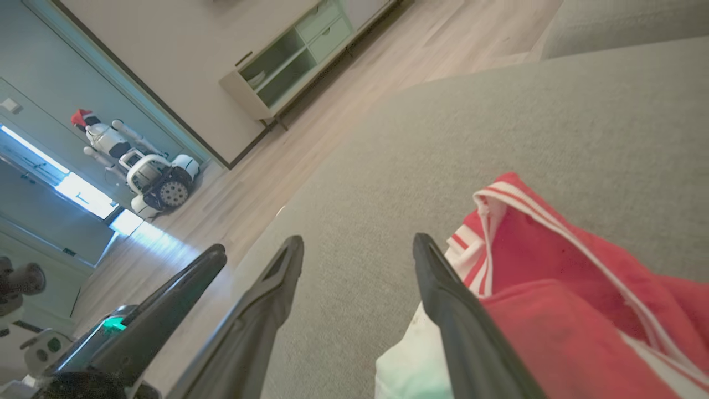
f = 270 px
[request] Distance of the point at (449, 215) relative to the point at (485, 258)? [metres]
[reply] 0.08 meters.
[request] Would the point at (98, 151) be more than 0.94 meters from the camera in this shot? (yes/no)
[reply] Yes.
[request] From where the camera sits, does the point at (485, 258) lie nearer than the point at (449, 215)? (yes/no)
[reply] Yes.
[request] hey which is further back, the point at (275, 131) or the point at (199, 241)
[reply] The point at (275, 131).
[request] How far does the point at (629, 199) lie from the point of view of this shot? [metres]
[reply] 0.16 meters.
